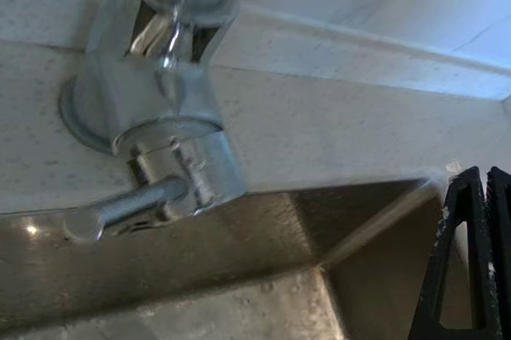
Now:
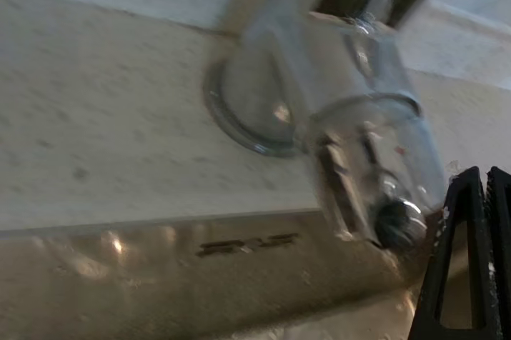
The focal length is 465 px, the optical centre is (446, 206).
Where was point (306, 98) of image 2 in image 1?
[119, 119]
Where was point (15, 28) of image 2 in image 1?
out of view
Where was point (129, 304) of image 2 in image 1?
[13, 281]
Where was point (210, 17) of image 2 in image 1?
[64, 38]
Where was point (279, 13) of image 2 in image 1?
[98, 48]
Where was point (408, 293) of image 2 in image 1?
[318, 268]
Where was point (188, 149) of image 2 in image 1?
[39, 154]
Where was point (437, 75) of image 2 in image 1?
[310, 76]
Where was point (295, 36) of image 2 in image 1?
[109, 68]
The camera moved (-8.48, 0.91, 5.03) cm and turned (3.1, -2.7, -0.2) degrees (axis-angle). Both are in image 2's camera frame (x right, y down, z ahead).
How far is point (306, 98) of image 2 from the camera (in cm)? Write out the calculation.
Same point in image 1: (119, 119)
Lens distortion: small
Without the rotation = (119, 119) rotated by (-3.1, 2.7, 0.2) degrees = (154, 146)
Shift in x = 154 - 306 = -152 px
Pixels from centre = 154 - 446 = -292 px
Depth = (focal length * move right - pixels from centre * move ahead) / shift = (465 * (-8.48) - (-292) * 5.03) / (-152) = (-3943.2 - (-1468.76)) / (-152) = -2474.44 / (-152) = 16.3 cm
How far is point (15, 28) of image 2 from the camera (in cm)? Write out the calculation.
Same point in image 1: out of view, so can't triangulate
Depth by eye ~ 15.8 cm
